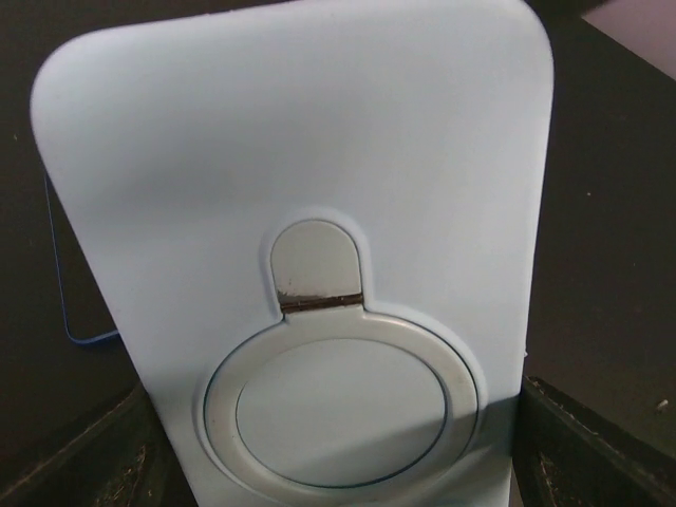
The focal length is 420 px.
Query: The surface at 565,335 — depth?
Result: 0.278 meters
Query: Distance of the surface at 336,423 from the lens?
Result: 0.078 meters
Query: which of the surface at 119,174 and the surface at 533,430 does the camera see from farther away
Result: the surface at 533,430
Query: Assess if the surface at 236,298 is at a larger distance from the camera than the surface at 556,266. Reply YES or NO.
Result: NO
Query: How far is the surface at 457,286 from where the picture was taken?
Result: 0.070 meters
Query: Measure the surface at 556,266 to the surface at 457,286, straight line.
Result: 0.275 meters
